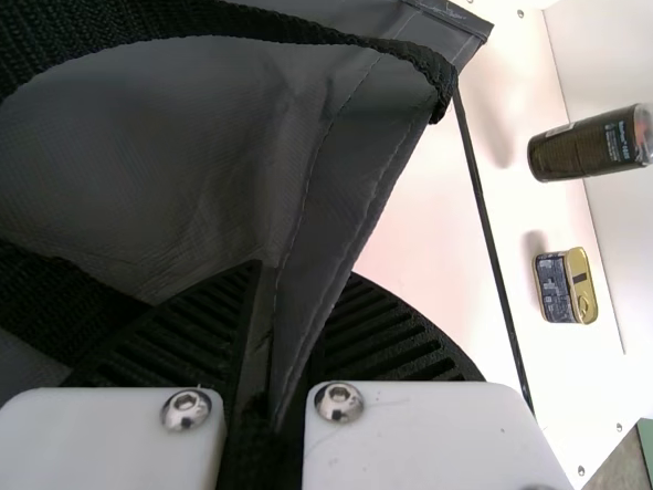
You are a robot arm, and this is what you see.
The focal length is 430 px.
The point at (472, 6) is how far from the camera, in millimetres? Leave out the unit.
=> 588
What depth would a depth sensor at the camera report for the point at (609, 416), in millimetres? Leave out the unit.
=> 653
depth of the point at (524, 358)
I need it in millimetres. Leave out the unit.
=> 544
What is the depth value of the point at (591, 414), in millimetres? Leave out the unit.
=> 624
